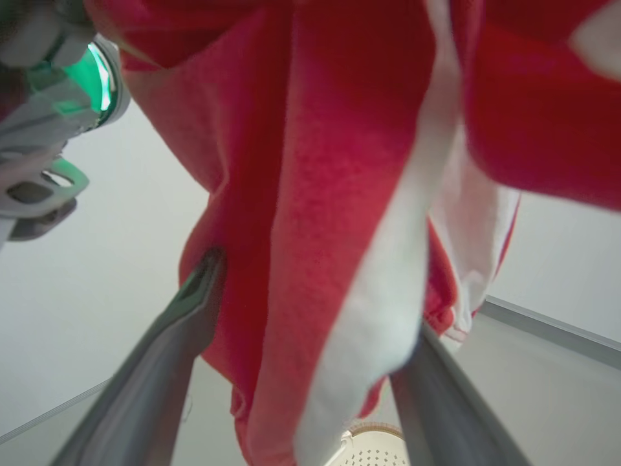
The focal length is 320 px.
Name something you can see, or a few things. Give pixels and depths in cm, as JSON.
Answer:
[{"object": "cream perforated basket", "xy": [375, 446], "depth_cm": 47.3}]

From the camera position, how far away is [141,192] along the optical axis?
0.605 meters

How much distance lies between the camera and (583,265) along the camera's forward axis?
699 mm

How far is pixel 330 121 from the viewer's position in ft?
0.223

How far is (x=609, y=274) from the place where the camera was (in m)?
0.673

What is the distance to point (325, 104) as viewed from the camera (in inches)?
2.67

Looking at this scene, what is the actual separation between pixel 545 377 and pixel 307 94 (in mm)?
907

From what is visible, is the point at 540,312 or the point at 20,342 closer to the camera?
the point at 20,342

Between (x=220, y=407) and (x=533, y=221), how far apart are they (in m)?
0.796

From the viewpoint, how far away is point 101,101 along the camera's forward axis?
0.400 feet

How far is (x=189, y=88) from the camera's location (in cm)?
8.5

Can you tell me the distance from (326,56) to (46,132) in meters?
0.089

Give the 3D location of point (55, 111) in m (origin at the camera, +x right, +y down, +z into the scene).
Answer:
(-0.083, -0.040, 0.093)

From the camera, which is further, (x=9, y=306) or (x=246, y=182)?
(x=9, y=306)

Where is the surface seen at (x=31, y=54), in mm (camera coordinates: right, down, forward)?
(-67, -43, 67)

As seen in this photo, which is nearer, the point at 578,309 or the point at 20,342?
the point at 20,342

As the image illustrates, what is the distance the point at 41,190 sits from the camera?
0.086 meters

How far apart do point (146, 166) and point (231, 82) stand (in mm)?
606
